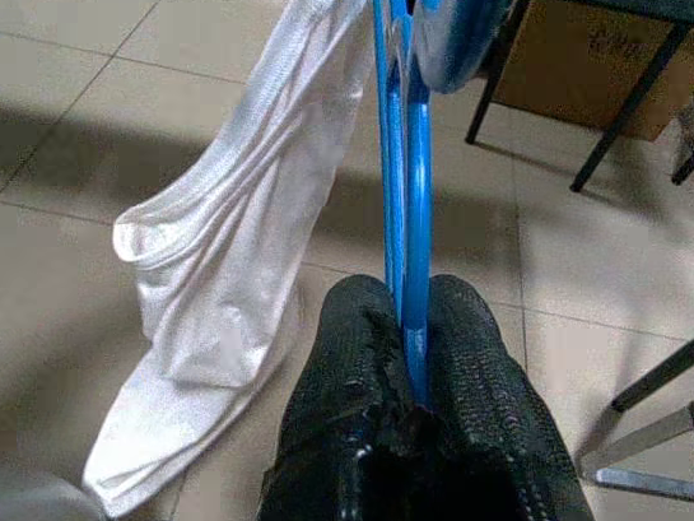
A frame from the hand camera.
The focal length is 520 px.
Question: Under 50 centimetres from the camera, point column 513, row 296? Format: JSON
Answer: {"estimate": false}

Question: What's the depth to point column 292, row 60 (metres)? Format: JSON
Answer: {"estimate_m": 0.277}

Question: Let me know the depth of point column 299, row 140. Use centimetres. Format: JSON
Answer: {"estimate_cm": 31.8}

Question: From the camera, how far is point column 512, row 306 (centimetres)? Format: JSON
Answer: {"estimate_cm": 103.4}

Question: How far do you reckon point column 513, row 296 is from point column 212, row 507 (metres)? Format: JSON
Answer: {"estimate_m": 0.678}

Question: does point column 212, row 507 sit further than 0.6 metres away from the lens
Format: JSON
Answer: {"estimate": true}

